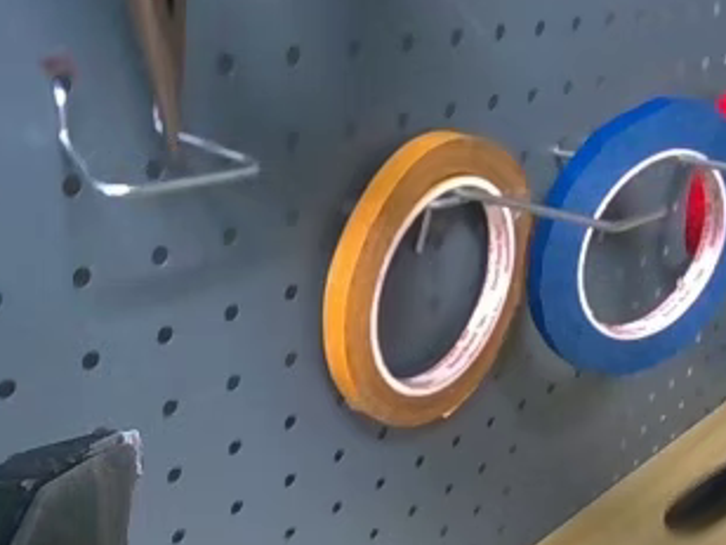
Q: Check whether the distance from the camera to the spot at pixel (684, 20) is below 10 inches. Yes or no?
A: No.
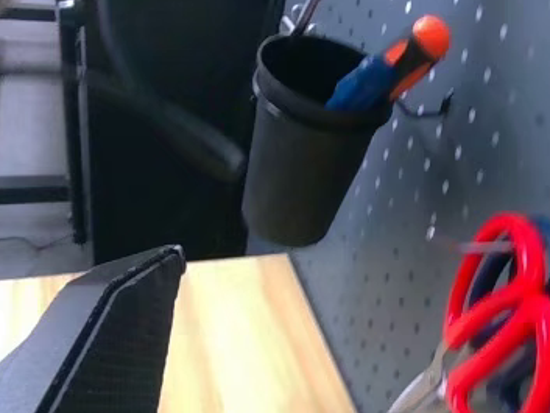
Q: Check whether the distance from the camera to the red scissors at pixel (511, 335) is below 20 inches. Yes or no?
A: Yes.
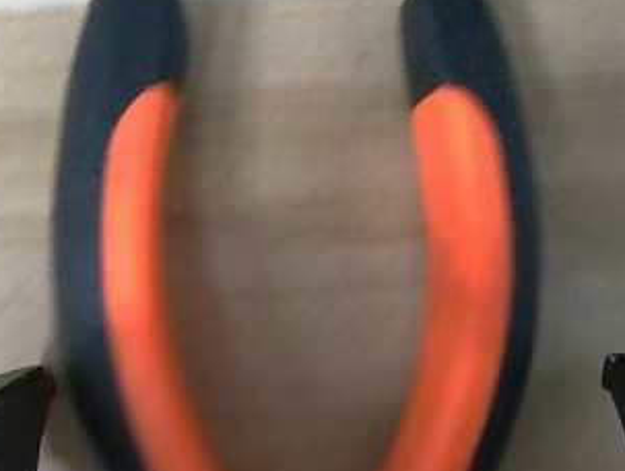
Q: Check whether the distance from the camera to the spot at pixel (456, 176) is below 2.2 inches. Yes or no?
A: No.
